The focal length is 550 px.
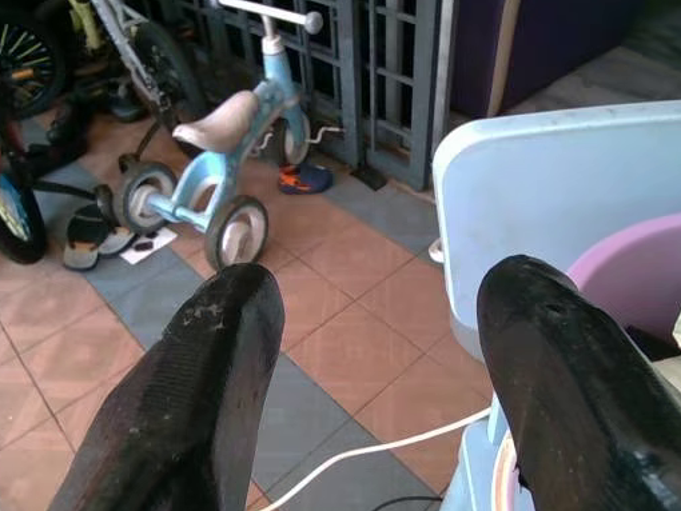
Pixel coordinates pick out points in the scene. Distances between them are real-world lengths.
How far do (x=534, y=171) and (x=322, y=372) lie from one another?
0.72m

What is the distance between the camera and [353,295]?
1151mm

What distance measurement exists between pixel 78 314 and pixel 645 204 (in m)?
1.12

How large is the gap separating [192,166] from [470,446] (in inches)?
36.16

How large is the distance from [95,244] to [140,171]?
0.21 meters

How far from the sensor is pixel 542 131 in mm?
374

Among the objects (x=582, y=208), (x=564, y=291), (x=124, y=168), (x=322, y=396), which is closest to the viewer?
(x=564, y=291)

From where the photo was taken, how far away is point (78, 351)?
3.619ft

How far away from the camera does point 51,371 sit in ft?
3.52

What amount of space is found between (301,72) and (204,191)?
17.00 inches

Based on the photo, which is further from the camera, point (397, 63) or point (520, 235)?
point (397, 63)

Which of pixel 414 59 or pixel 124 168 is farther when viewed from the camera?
pixel 124 168

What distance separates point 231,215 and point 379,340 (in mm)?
401

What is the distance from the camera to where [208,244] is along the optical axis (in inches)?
44.64

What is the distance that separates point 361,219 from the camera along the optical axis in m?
1.32

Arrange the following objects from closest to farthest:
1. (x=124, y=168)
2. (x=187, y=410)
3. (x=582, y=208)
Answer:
(x=187, y=410) < (x=582, y=208) < (x=124, y=168)

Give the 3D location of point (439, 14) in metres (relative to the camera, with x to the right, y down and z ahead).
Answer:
(0.206, -0.500, 1.117)

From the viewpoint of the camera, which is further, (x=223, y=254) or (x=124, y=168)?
(x=124, y=168)

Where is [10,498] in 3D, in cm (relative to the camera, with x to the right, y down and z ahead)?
(-55.0, 40.5, 90.2)

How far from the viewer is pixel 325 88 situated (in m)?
1.47

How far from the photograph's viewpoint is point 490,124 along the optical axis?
384mm

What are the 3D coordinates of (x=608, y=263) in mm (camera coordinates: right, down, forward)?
(177, 5, 355)

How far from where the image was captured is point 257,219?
46.89 inches
